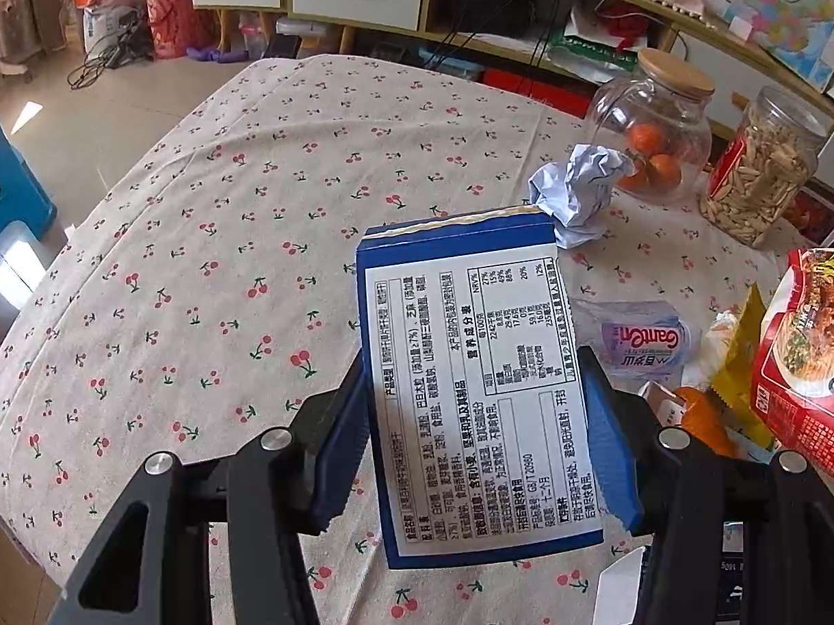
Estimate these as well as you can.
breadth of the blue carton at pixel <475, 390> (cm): 5.6
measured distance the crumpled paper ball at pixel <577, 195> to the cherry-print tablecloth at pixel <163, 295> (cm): 31.2
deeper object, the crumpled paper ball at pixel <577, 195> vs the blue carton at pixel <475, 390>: crumpled paper ball
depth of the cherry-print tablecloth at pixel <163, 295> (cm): 24.0
